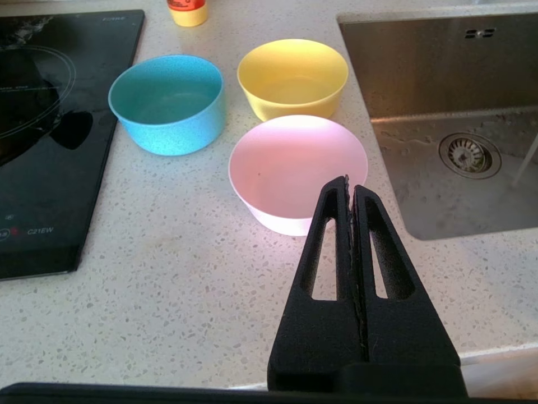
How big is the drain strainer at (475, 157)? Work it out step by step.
Physical size: about 12.1 cm
Edges: (439, 145), (500, 165)
Size in the image = sqrt((500 - 439)^2 + (165 - 145)^2) = 64 px
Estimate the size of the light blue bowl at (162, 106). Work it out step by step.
Physical size: about 11.2 cm
Edges: (112, 111), (224, 100)
Size in the image = sqrt((224 - 112)^2 + (111 - 100)^2) = 113 px
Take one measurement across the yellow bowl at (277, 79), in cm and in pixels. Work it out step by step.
Physical size: about 11.9 cm
Edges: (239, 81), (347, 76)
Size in the image = sqrt((347 - 239)^2 + (81 - 76)^2) = 108 px
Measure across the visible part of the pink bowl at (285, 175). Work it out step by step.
Physical size: about 11.6 cm
Edges: (249, 208), (340, 126)
Size in the image = sqrt((340 - 249)^2 + (208 - 126)^2) = 122 px
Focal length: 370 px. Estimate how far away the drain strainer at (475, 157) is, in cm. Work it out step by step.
Distance from the camera = focal length * physical size / size in the image = 370 * 12.1 / 64 = 70.0 cm
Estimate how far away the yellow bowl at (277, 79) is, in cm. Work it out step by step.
Distance from the camera = focal length * physical size / size in the image = 370 * 11.9 / 108 = 40.8 cm
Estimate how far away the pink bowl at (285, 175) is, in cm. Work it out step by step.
Distance from the camera = focal length * physical size / size in the image = 370 * 11.6 / 122 = 35.2 cm
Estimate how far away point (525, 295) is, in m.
0.300
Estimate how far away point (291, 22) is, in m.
0.555
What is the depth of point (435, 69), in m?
0.674
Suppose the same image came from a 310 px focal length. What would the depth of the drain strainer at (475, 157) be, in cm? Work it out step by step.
Distance from the camera = focal length * physical size / size in the image = 310 * 12.1 / 64 = 58.6 cm
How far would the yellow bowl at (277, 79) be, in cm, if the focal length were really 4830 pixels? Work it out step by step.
Distance from the camera = focal length * physical size / size in the image = 4830 * 11.9 / 108 = 532.2 cm
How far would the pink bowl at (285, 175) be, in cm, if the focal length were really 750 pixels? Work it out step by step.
Distance from the camera = focal length * physical size / size in the image = 750 * 11.6 / 122 = 71.3 cm
